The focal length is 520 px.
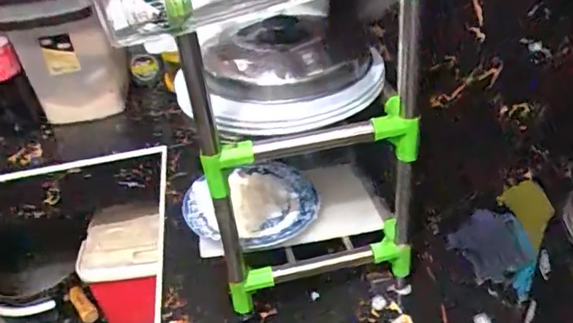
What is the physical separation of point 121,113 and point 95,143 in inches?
4.28

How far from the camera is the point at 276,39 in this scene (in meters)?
0.615

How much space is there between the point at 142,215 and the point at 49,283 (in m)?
0.368

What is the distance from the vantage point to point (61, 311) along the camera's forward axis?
1421 mm

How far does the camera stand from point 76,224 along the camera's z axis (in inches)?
48.76

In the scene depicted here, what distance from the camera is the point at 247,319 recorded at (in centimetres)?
69.6

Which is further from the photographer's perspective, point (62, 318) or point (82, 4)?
point (62, 318)

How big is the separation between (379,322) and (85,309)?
961 millimetres

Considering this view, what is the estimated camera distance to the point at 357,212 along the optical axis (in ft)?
2.383

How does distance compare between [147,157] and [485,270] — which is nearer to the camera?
[485,270]

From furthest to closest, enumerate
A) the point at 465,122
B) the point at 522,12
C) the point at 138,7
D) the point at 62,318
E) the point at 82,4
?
the point at 62,318
the point at 82,4
the point at 465,122
the point at 522,12
the point at 138,7

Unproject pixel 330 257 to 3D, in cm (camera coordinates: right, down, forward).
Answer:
(5.7, 12.3, 66.8)

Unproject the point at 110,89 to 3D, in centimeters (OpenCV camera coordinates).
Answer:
(-42.9, -17.6, 127.1)

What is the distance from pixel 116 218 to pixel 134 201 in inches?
2.95

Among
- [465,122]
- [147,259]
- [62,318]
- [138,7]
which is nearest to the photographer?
[138,7]

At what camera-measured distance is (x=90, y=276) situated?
124.1 cm

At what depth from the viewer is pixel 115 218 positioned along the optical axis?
122.5 cm

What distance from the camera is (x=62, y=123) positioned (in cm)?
128.9

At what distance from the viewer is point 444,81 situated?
622mm

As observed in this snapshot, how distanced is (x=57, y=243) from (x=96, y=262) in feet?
0.447

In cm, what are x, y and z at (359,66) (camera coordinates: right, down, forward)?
(8.5, -11.0, 59.7)

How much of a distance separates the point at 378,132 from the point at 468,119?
169 mm

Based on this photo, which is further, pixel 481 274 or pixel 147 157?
pixel 147 157
